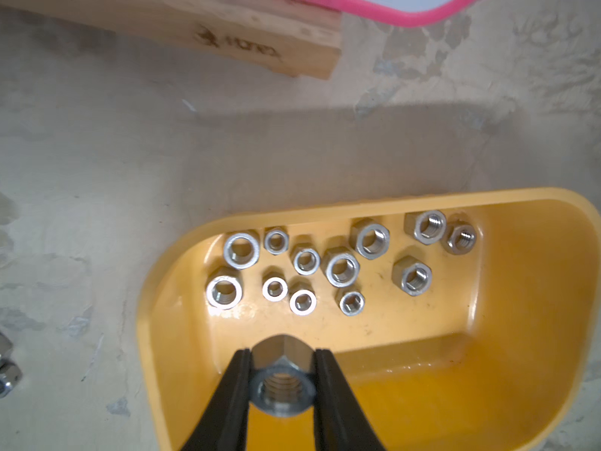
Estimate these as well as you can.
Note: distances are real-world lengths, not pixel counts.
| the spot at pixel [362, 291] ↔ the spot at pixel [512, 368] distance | 0.12 m |
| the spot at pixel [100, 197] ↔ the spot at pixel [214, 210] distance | 0.07 m |
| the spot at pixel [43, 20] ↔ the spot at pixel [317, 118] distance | 0.16 m |
